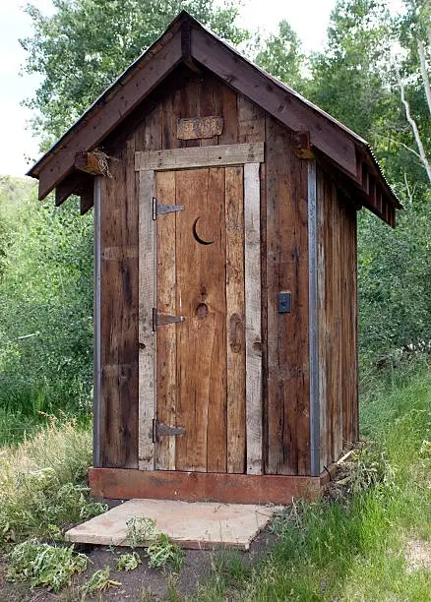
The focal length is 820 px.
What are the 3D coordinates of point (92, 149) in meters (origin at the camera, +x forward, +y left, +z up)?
(6.69, 1.00, 1.24)

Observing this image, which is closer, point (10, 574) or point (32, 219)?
point (10, 574)

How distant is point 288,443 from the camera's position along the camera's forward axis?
20.3ft

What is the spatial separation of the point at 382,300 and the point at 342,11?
18.3m

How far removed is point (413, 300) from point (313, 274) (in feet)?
27.1

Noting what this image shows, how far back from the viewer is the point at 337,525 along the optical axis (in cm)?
520

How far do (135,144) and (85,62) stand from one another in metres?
17.2

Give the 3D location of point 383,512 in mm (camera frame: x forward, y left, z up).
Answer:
(5387, -1101, -1392)

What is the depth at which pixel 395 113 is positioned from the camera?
2773 cm

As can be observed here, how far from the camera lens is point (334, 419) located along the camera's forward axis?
675 cm

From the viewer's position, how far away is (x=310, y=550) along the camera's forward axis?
4.91 meters

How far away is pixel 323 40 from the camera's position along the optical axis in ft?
98.9

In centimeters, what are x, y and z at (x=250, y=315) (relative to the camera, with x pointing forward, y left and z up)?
(631, -27, -11)

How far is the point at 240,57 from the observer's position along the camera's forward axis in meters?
6.16

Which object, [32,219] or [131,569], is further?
[32,219]

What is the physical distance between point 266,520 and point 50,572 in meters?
1.51

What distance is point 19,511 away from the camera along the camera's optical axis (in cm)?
596

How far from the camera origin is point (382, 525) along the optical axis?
5219mm

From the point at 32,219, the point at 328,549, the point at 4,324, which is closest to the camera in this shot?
the point at 328,549

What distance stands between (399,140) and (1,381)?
18.7 m

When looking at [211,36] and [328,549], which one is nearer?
[328,549]

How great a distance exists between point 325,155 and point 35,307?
8.05m

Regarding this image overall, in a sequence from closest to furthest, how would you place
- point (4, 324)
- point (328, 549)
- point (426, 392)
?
1. point (328, 549)
2. point (426, 392)
3. point (4, 324)
